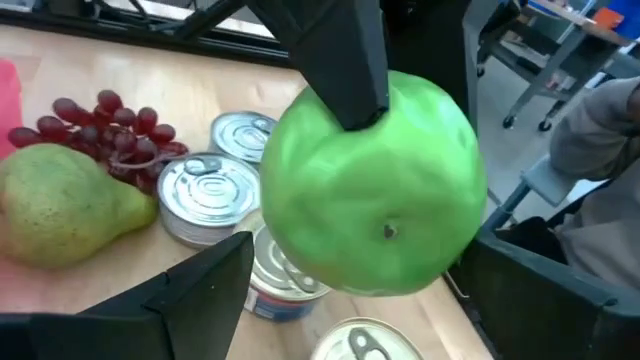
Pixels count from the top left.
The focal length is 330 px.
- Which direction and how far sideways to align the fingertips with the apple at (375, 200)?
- right: 4mm
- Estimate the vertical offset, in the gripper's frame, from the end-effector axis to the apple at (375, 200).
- up: 22mm
